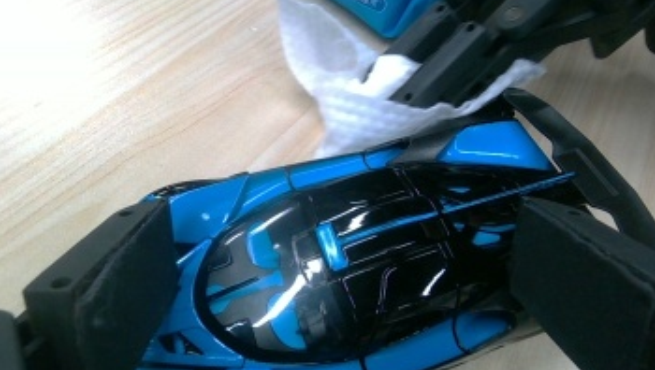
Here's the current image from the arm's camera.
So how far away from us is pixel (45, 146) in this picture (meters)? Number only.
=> 0.135
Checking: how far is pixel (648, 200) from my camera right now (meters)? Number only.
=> 0.164
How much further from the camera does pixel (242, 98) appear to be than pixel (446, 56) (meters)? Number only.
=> 0.036
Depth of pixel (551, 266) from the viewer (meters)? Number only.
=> 0.077
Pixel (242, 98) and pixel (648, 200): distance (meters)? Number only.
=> 0.164
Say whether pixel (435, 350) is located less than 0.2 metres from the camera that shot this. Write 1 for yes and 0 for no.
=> 1
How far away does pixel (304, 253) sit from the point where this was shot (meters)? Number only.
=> 0.095
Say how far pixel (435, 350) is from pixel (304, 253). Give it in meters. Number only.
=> 0.037
